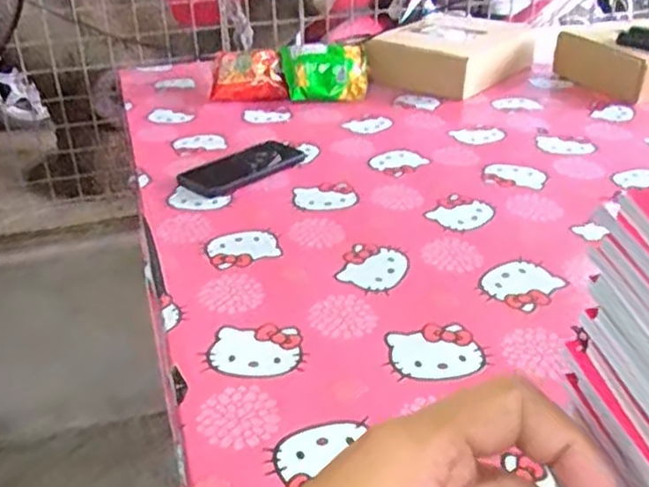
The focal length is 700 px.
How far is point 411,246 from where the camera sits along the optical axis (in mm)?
761

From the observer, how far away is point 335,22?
1562mm

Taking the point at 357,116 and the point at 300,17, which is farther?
the point at 300,17

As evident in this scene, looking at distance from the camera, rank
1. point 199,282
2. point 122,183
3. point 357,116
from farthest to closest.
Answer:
point 122,183 → point 357,116 → point 199,282

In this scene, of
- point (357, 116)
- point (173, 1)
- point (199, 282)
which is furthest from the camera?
point (173, 1)

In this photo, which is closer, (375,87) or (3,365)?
(375,87)

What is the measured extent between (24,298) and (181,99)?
0.66 m

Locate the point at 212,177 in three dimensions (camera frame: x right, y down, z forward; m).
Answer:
(-0.147, -0.087, 0.925)

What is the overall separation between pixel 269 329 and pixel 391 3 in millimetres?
1195

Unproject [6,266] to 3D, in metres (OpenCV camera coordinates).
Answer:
(-0.682, 0.049, 1.511)

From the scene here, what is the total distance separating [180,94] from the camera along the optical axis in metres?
1.24

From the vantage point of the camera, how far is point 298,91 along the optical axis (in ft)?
3.87

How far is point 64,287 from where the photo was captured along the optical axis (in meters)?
1.58

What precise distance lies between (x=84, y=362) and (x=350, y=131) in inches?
38.33

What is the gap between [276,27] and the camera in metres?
1.50

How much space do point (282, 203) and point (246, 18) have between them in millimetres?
742

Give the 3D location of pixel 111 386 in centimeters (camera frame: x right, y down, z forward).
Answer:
(-51.6, 34.6, 170.0)

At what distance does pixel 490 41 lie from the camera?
121.3 cm

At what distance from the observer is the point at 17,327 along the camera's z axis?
1.59 metres

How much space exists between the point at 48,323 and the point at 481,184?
3.710 feet

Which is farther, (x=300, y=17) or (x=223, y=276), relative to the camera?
(x=300, y=17)

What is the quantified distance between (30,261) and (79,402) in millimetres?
383

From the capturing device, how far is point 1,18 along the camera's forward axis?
122.4 cm
